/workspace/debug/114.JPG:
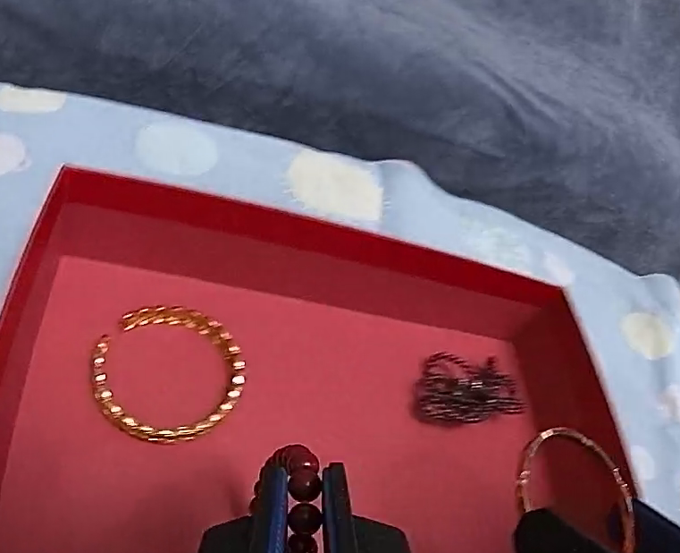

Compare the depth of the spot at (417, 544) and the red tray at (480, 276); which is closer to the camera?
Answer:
the spot at (417, 544)
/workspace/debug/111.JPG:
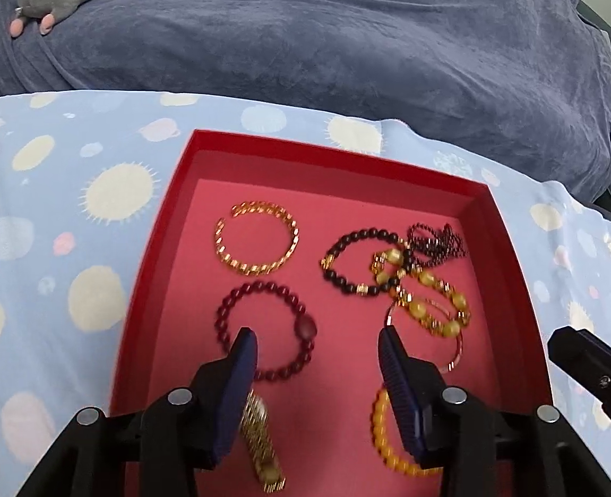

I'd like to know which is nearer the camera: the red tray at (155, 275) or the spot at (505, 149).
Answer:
the red tray at (155, 275)
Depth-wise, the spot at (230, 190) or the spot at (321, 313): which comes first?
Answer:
the spot at (321, 313)
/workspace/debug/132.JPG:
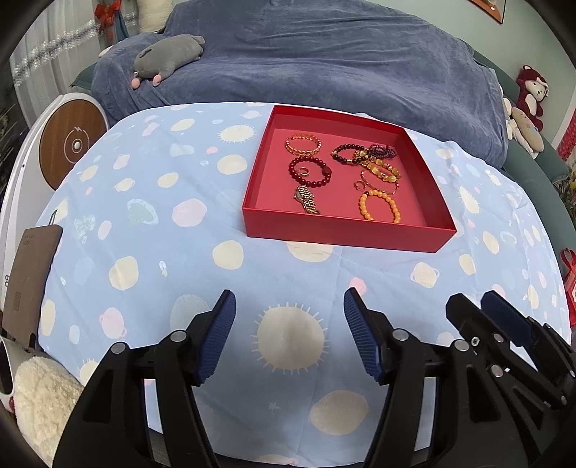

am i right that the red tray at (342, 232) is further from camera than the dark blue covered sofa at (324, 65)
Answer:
no
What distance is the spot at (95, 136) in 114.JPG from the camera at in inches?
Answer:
about 11 inches
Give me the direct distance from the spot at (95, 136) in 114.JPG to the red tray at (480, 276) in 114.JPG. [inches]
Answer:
about 9 inches
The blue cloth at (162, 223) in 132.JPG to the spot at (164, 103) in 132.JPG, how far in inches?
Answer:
about 34 inches
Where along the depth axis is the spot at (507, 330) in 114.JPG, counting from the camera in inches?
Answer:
about 11 inches
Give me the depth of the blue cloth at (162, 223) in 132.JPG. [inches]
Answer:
about 10 inches
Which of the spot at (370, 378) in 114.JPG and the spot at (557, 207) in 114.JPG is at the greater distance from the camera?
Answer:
the spot at (557, 207) in 114.JPG
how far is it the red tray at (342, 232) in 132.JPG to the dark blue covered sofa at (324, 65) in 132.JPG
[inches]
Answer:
about 40 inches
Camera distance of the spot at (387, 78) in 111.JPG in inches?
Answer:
about 26 inches
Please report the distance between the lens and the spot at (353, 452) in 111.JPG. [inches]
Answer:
about 6 inches
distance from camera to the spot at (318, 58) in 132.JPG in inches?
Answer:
about 34 inches
